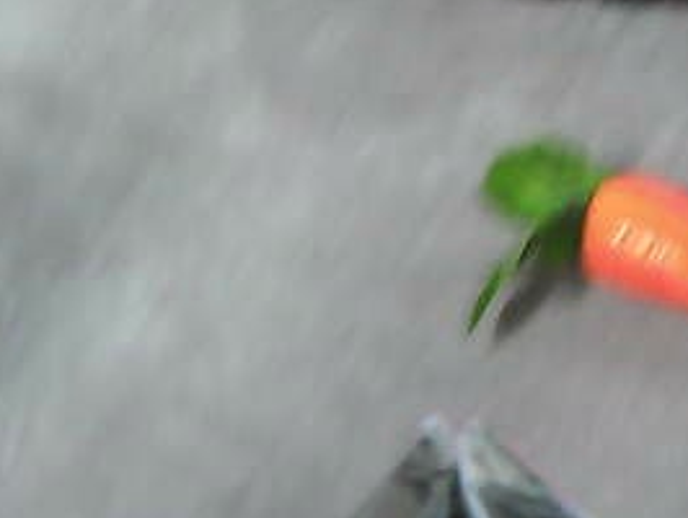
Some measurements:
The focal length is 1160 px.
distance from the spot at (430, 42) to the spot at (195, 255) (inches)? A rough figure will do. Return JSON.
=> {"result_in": 6}
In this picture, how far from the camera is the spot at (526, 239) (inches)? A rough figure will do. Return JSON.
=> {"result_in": 16}
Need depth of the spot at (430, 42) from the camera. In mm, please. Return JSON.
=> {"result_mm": 541}
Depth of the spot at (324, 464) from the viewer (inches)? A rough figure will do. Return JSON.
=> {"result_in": 17}
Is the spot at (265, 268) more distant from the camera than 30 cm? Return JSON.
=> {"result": true}
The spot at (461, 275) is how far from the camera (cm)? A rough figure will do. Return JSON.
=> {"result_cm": 46}
